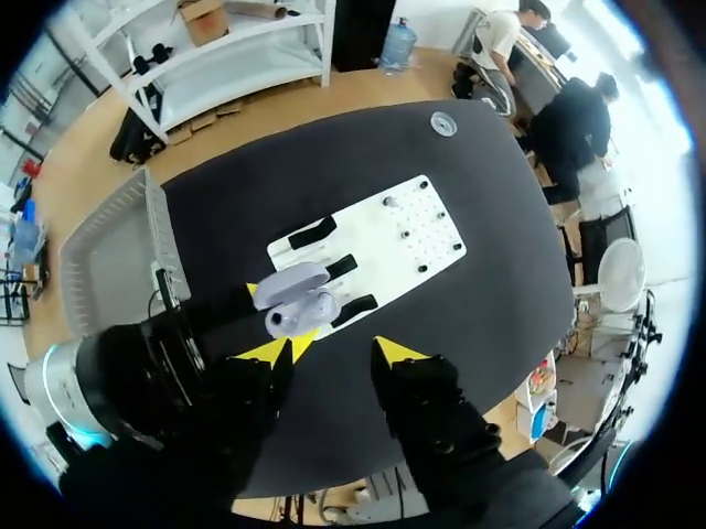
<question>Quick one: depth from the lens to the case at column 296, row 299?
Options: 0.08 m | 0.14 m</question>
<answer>0.14 m</answer>
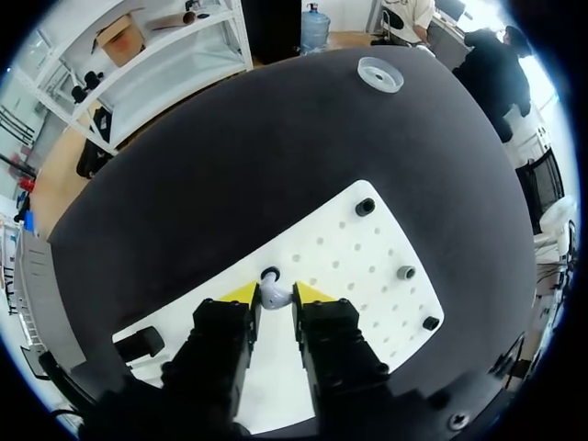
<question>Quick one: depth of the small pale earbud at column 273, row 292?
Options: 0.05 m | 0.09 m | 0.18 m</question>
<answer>0.09 m</answer>
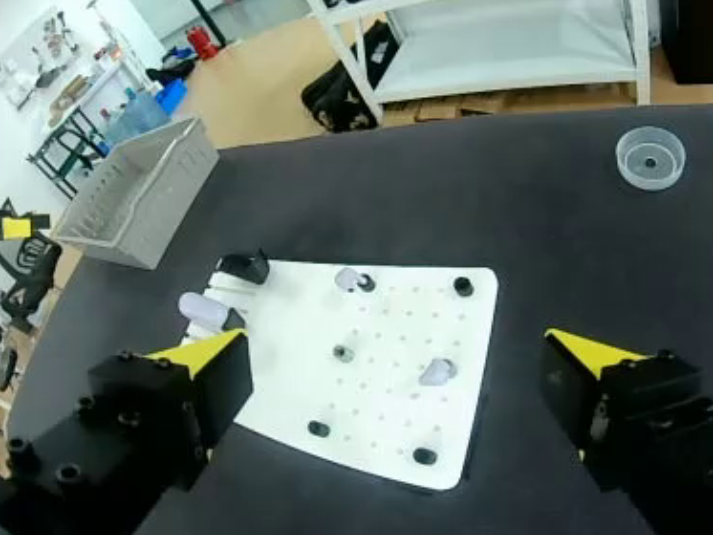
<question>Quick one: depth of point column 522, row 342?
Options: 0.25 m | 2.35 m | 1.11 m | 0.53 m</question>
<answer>0.25 m</answer>
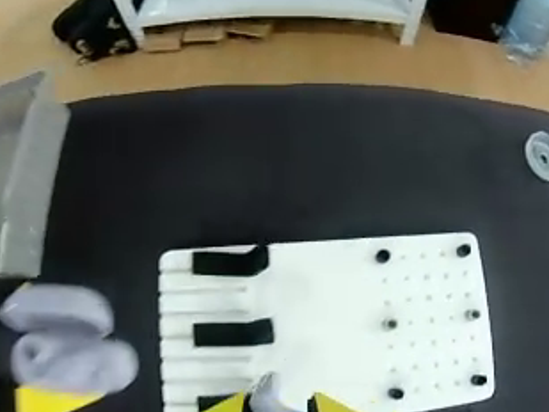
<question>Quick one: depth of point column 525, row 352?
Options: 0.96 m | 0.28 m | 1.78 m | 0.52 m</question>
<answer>0.28 m</answer>
